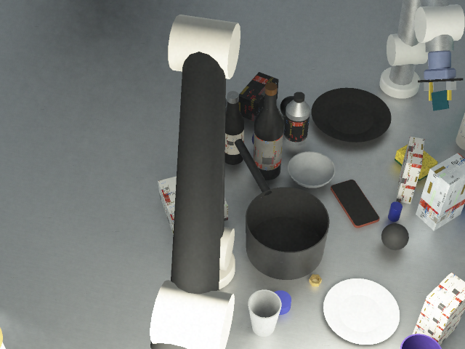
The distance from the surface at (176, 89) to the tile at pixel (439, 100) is 0.79 m.
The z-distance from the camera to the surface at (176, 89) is 2.13 m.
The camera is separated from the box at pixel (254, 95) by 2.00 m.
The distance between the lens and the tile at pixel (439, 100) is 1.80 m.
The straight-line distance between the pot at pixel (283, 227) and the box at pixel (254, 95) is 0.44 m.
